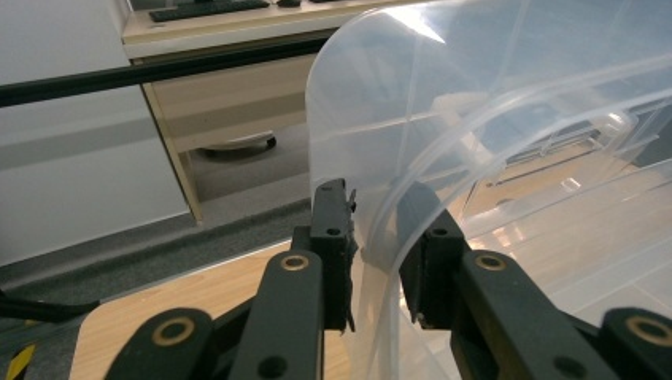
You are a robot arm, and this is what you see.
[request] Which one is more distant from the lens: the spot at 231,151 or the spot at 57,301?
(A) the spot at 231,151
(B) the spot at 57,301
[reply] (A)
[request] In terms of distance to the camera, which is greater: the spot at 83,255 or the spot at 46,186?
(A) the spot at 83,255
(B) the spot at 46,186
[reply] (A)
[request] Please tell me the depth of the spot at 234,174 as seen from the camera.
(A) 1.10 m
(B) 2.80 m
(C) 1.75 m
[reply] (C)
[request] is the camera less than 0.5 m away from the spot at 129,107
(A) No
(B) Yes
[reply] (A)
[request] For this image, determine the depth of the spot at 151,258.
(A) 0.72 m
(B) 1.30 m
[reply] (B)
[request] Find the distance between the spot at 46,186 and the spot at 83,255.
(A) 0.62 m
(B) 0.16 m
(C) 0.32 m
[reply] (C)
